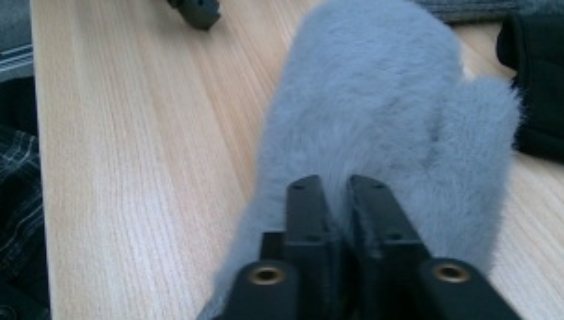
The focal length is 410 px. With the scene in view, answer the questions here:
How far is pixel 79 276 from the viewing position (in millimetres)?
154

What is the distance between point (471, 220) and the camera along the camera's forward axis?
123mm

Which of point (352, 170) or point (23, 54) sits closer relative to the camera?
point (352, 170)

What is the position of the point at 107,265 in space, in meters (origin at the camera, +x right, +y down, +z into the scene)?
(-0.067, 0.040, 0.156)

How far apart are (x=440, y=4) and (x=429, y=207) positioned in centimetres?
12.9

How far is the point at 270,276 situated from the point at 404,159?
0.265 feet

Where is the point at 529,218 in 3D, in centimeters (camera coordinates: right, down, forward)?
(9.8, 2.3, 15.4)

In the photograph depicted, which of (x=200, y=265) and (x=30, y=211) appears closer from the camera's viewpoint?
(x=200, y=265)

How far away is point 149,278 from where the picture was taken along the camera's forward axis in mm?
152

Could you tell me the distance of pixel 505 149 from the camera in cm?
14.6

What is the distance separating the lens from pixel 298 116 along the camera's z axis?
150 millimetres

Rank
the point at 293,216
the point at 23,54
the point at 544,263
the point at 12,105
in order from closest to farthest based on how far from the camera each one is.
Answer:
the point at 293,216 → the point at 544,263 → the point at 12,105 → the point at 23,54

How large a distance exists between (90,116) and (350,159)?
13.7cm

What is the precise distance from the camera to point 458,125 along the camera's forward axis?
0.148 metres

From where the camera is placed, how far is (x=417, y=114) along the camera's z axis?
14.8cm

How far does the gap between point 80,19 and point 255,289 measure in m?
0.238

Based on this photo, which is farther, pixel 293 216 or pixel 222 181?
pixel 222 181

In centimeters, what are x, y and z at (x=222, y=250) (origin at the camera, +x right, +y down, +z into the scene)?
(-2.3, 3.5, 15.6)

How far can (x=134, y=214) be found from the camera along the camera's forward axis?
0.552ft

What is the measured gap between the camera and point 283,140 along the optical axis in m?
0.144

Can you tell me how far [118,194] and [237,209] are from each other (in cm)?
5.2

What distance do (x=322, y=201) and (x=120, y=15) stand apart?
0.208m

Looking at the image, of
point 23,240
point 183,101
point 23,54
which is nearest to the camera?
point 183,101
